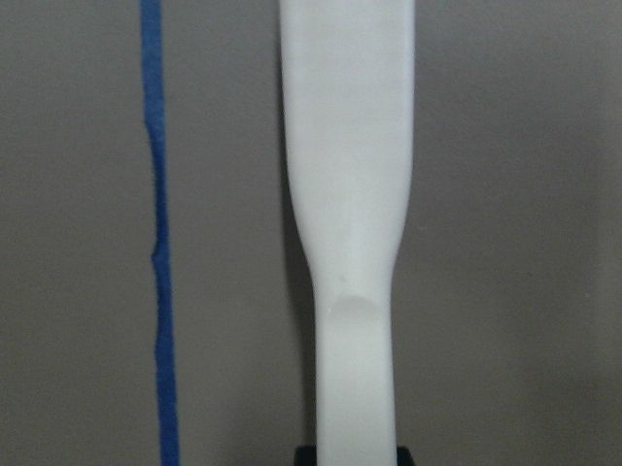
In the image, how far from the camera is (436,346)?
209 mm

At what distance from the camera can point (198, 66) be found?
0.197 meters

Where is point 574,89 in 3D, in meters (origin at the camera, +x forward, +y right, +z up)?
(0.195, 0.115, 0.062)

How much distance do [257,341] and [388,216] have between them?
93mm

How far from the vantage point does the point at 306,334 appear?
20.9 centimetres

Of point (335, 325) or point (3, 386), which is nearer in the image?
point (335, 325)

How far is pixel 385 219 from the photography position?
0.159 meters

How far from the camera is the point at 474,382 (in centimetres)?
21.1

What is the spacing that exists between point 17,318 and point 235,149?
133 mm

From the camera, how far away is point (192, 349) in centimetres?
21.3

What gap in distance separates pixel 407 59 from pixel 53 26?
0.513 feet

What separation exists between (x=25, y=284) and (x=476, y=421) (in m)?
0.223

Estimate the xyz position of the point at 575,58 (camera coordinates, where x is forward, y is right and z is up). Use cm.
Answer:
(19.4, 11.5, 7.5)

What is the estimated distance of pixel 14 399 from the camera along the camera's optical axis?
0.218 m

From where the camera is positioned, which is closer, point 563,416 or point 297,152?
point 297,152

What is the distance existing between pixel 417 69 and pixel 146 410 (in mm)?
201

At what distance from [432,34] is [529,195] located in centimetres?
8.3

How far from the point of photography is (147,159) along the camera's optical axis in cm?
20.3

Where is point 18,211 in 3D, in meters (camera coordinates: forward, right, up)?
(0.208, -0.136, 0.009)

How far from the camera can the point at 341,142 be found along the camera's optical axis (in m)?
0.157
